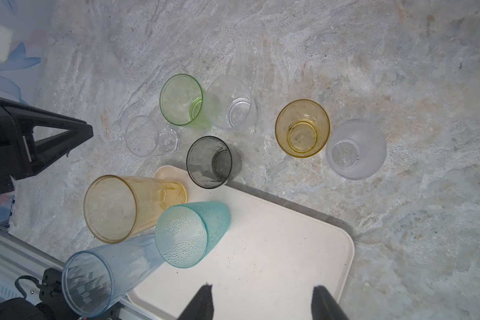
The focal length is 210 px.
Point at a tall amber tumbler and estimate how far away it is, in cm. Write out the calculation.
Position in the image: (125, 202)
Edges: (121, 176), (146, 228)
Span in pixels = √((146 - 121)² + (228 - 176)²) = 58 px
Real span ≈ 7.3 cm
Distance = focal length · real span / span in pixels = 210 · 7.3 / 58 = 26.4 cm
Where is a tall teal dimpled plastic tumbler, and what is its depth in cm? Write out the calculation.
Position in the image: (193, 225)
Edges: (169, 207), (211, 249)
Span in pixels = √((211 - 169)² + (249 - 207)²) = 59 px
Real span ≈ 7.8 cm
Distance = focal length · real span / span in pixels = 210 · 7.8 / 59 = 27.8 cm
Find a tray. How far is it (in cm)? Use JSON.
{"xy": [279, 253], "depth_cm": 37.8}
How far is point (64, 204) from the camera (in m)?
0.474
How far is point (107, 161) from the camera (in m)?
0.452
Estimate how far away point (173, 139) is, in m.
0.422
